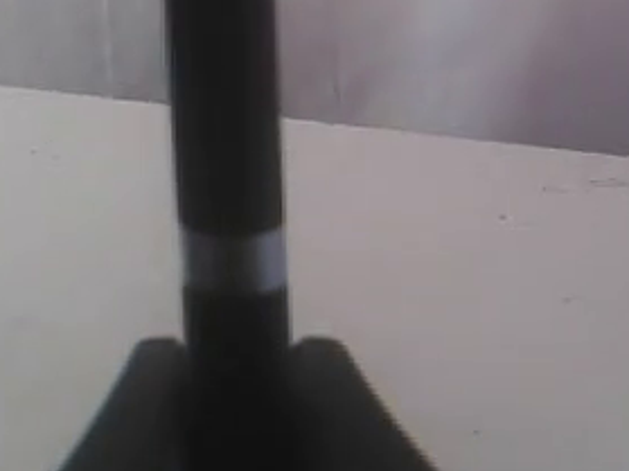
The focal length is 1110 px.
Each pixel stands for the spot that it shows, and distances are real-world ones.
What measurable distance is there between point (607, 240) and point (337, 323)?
0.139 m

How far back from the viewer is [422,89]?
2.483 ft

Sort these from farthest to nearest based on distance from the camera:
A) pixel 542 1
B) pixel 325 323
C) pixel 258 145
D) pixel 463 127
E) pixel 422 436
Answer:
pixel 463 127
pixel 542 1
pixel 325 323
pixel 422 436
pixel 258 145

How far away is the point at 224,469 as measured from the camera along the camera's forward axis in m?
0.098

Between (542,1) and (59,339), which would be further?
(542,1)

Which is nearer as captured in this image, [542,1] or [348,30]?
[542,1]

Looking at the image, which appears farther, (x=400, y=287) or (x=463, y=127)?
(x=463, y=127)

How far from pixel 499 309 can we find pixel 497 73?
0.237 meters

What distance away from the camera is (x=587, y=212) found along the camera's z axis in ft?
1.900

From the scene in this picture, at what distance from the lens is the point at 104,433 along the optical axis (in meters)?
0.096

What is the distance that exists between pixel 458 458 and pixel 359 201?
7.90 inches

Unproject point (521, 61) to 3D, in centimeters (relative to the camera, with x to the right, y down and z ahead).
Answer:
(12.9, -10.8, 69.9)

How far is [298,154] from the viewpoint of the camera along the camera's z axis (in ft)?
2.217

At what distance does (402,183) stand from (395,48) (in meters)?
0.158

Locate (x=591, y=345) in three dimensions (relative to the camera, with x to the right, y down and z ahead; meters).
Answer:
(0.117, 0.046, 0.495)

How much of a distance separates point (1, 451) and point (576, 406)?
24.4cm

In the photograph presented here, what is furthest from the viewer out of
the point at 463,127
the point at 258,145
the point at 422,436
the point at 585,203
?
the point at 463,127

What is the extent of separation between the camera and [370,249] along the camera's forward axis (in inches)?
22.84

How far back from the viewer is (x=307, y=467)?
0.100m

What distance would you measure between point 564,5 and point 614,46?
0.121 feet

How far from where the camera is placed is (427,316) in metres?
0.527

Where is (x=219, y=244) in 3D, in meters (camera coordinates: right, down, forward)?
(-0.008, 0.001, 0.092)

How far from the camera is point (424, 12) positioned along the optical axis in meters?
0.723
